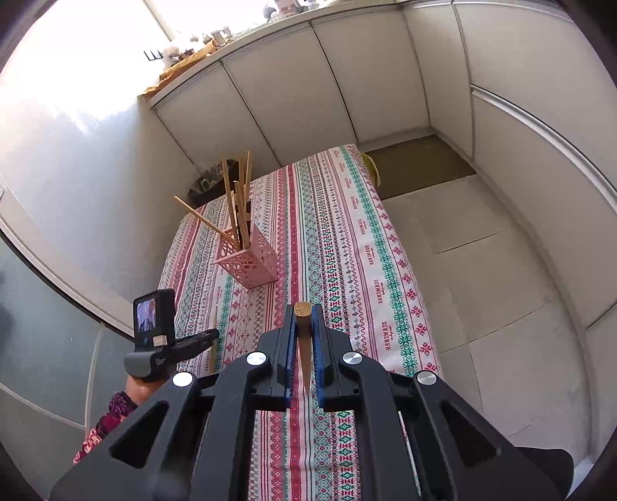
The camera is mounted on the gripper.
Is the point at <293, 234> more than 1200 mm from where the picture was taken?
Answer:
no
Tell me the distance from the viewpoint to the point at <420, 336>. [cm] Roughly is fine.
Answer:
It's about 27 cm away.
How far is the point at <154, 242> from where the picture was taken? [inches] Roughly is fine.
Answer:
I'd say 29 in.
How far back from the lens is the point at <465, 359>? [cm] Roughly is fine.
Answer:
The point at <465, 359> sits about 45 cm away.
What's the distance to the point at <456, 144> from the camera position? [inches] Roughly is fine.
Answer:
Its depth is about 31 in.
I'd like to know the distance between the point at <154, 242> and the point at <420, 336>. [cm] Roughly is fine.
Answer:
~85 cm
